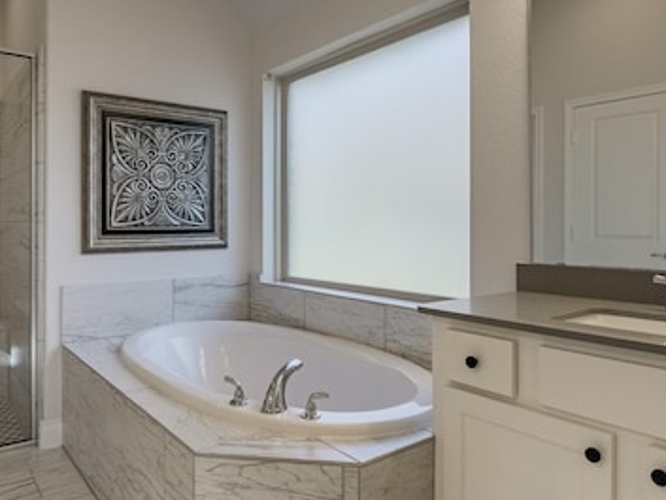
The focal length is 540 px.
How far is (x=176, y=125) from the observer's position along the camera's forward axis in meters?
2.91

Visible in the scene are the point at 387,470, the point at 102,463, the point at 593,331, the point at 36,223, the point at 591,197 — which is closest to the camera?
the point at 593,331

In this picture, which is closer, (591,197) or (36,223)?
(591,197)

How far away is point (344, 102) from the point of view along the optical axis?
9.26ft

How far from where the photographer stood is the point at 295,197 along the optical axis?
3.21 meters

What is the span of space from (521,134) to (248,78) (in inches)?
75.0

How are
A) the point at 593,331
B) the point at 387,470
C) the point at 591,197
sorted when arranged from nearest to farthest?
the point at 593,331, the point at 387,470, the point at 591,197

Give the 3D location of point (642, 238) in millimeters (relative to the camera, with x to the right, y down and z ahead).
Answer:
(892, -38, 1609)

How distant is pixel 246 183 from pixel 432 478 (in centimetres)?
216

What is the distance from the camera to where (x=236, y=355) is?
277 centimetres

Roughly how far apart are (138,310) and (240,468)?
5.30 feet

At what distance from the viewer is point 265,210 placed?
3206 mm

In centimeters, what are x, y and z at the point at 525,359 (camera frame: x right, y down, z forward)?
(45, 25, 131)

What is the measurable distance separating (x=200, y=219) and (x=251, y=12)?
1.26 m

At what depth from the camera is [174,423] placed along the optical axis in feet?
5.30

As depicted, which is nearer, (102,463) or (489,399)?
(489,399)

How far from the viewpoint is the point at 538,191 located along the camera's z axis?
182 cm

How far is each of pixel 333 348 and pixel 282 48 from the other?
1667mm

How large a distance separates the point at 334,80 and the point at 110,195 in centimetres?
132

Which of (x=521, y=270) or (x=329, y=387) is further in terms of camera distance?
(x=329, y=387)

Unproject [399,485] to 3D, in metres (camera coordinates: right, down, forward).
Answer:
(0.17, 0.61, 1.46)

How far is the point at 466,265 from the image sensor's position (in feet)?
7.33

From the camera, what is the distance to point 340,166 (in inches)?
114
